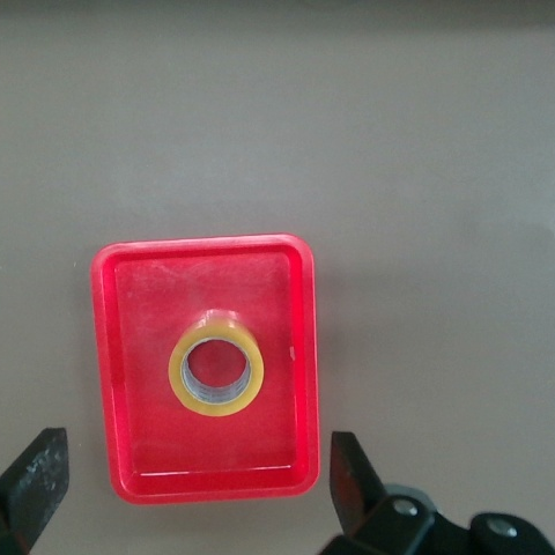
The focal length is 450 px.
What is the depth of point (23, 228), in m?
0.555
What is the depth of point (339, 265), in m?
0.564
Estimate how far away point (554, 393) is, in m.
0.586
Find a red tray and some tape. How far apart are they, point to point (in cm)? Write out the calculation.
Red tray: at (175, 453), depth ≈ 59.0 cm
Tape: at (200, 398), depth ≈ 53.7 cm
Difference across the image ≈ 9.6 cm
Depth difference = 59.0 - 53.7 = 5.3 cm
Distance = √(difference across the image² + depth difference²) = √(9.6² + 5.3²) = 11.0 cm
